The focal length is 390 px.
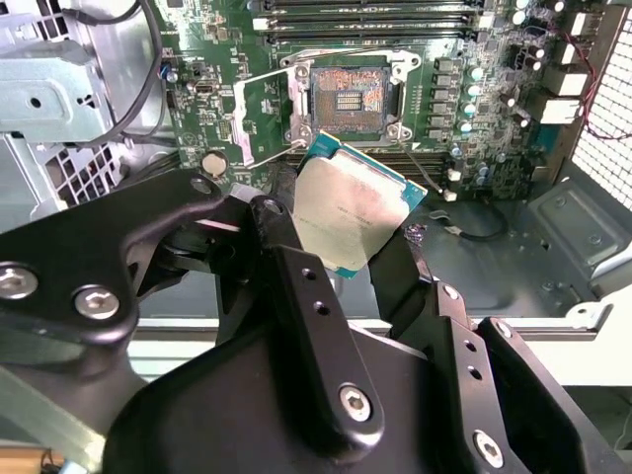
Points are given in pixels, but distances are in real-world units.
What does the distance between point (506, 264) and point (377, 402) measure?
25.5 cm

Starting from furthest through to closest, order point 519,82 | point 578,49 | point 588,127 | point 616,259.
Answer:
point 519,82, point 588,127, point 578,49, point 616,259

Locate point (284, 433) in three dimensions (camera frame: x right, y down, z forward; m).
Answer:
(-0.005, 0.031, 0.061)

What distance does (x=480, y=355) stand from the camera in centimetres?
9.0

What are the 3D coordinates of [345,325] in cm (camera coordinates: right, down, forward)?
(0.6, 1.8, 7.8)

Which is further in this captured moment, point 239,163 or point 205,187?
point 239,163

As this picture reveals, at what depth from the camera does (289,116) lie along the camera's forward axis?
12.21 inches

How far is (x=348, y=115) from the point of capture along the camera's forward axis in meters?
0.306

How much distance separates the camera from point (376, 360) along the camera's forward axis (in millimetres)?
81

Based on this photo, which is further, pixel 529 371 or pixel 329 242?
pixel 329 242

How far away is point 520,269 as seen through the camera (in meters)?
0.278

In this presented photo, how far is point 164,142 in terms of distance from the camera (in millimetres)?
341

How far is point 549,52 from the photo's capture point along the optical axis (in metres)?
0.274

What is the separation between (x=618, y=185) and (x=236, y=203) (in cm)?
24.8

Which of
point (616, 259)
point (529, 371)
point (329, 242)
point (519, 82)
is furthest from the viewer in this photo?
point (519, 82)

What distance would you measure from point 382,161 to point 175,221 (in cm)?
26.0

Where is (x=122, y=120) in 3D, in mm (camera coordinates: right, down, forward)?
(-124, -73, 250)

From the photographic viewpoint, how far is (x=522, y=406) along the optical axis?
9.4cm

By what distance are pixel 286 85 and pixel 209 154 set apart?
3.40 inches

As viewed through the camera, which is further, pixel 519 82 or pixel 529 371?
pixel 519 82

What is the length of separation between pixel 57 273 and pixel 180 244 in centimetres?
4.2

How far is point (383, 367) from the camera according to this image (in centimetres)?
8.0

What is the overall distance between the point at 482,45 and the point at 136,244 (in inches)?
11.31
